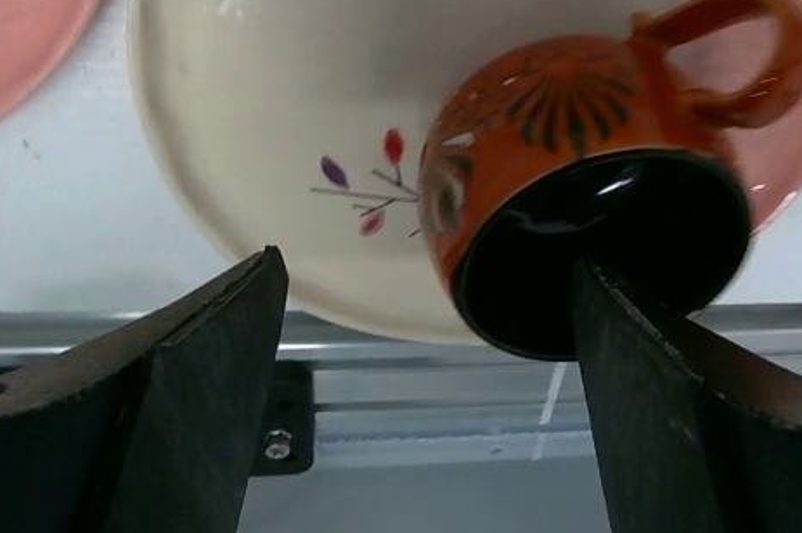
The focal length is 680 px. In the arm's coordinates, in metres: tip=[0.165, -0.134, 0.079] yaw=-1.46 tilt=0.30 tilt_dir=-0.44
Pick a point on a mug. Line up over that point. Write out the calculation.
Mug: at (577, 147)
Where the gripper would land: (411, 181)
Error right in the picture ~ 0.033 m
Error up in the picture ~ 0.026 m
Picture right, in the arm's axes = (cos(yaw), sin(yaw)) = (cos(-1.46), sin(-1.46)) = (0.111, -0.994)
Picture up, in the arm's axes = (-sin(yaw), cos(yaw)) = (0.994, 0.111)
Move = error right * picture right + error up * picture up = 0.033 * (0.111, -0.994) + 0.026 * (0.994, 0.111) = (0.030, -0.030) m
New position = tip + move = (0.165, -0.134) + (0.030, -0.030) = (0.195, -0.164) m
Length of the move = sqrt(0.030**2 + (-0.030)**2) = 0.042 m
Lined up before moving (within 0.02 m)? 0.042 >= 0.02, so no
